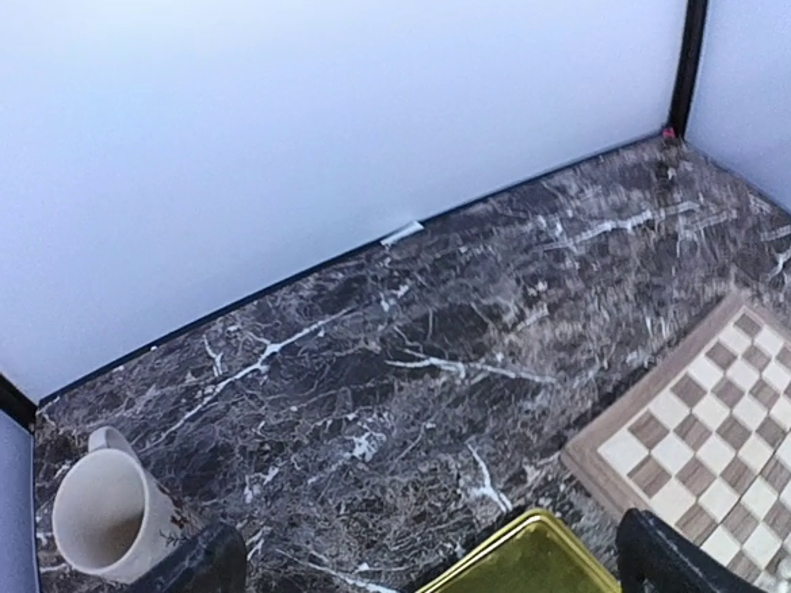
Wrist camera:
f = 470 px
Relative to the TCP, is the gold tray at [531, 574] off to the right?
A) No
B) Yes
B
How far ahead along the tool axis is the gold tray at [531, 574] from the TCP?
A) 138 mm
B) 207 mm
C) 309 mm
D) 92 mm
A
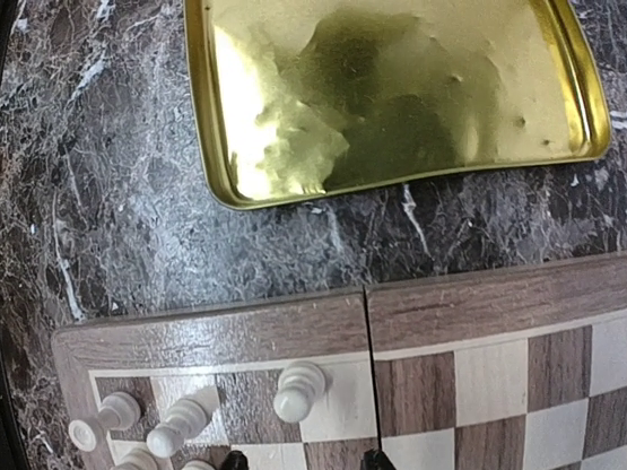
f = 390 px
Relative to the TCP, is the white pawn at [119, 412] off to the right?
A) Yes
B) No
B
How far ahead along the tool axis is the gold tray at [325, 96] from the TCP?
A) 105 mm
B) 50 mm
A
